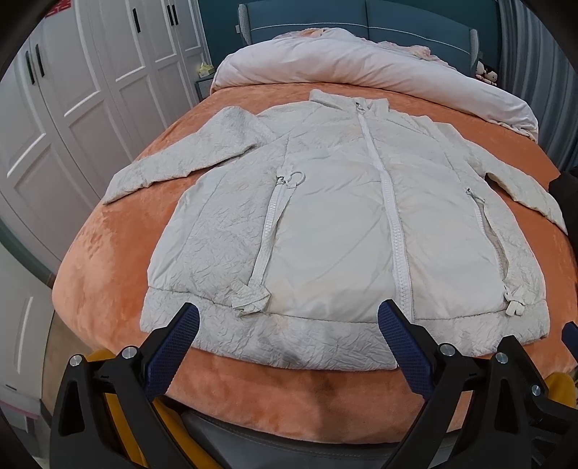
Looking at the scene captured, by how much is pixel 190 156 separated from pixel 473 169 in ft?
1.90

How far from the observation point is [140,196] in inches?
14.83

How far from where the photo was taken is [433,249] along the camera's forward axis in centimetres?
21.5

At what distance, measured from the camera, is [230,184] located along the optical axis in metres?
0.32

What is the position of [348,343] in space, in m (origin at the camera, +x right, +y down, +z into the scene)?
(0.049, 0.084, 0.169)

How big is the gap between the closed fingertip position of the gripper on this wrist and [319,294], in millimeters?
70

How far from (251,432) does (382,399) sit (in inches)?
5.21

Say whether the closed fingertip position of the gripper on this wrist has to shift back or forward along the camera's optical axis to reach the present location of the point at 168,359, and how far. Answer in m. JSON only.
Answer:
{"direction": "back", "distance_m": 0.058}

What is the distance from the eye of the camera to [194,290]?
0.21 metres

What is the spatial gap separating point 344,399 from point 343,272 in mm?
120

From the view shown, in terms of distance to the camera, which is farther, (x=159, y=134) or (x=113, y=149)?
(x=159, y=134)

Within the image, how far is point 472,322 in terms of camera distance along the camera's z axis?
0.16 meters

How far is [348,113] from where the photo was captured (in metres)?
0.46

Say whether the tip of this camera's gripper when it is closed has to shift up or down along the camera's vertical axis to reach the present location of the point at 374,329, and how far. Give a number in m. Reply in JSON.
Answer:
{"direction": "down", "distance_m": 0.040}

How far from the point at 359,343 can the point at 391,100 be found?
0.76m

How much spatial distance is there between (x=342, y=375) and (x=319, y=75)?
1.06m

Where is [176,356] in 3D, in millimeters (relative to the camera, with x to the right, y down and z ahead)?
(-49, 49, 79)

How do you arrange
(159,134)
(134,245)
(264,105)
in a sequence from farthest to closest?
1. (159,134)
2. (264,105)
3. (134,245)

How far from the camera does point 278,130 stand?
439 millimetres

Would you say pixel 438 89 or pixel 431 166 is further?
pixel 438 89

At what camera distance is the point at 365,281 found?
197 mm

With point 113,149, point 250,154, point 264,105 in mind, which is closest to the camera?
point 250,154

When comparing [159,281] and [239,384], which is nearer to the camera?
[239,384]

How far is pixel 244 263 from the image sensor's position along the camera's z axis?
0.22 meters

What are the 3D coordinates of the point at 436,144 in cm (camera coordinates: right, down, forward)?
(30.3, -20.6, 36.0)

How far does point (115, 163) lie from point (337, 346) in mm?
1355

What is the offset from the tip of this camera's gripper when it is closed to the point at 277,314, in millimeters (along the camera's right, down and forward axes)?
(-11, 29, 61)
